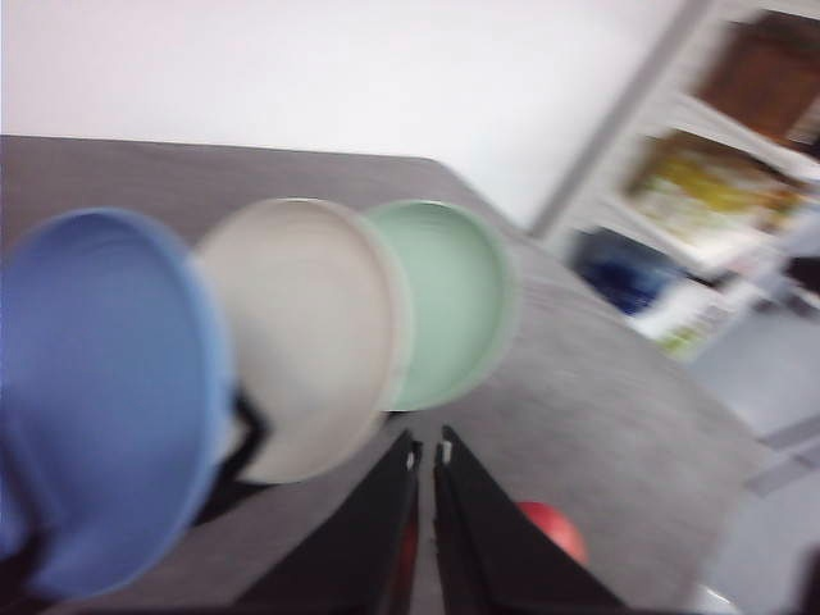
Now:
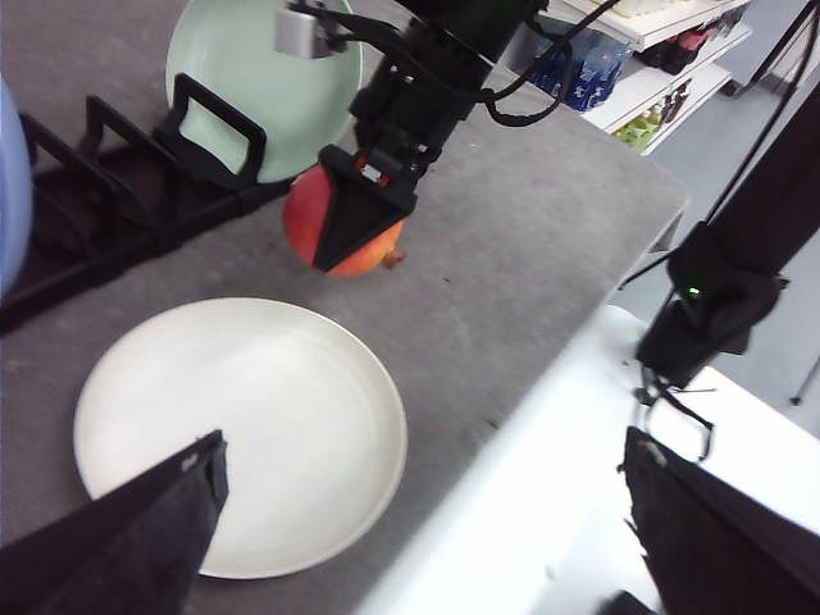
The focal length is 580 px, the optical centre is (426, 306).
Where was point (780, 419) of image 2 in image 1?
out of view
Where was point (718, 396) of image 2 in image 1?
out of view
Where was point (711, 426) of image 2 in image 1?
out of view
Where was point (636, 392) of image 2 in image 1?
out of view
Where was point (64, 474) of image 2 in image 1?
out of view
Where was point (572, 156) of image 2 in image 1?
[657, 396]
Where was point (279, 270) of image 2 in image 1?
hidden
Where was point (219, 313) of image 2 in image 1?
hidden
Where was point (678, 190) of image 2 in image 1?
[760, 446]
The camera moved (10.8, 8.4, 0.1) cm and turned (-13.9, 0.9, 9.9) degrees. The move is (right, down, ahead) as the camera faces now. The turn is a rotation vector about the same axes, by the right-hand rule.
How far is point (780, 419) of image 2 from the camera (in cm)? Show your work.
Same point in image 1: out of view, so can't triangulate
Depth ≈ 57.9 cm
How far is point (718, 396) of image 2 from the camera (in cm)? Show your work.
Same point in image 1: out of view, so can't triangulate
Depth ≈ 57.2 cm
